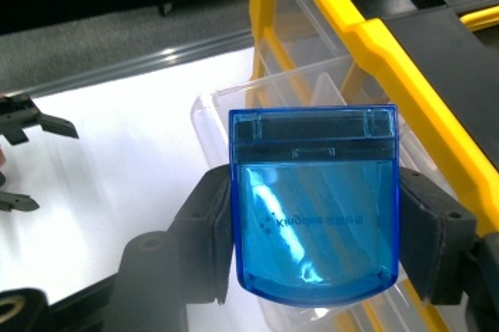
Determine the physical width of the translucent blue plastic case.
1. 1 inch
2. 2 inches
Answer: 2.
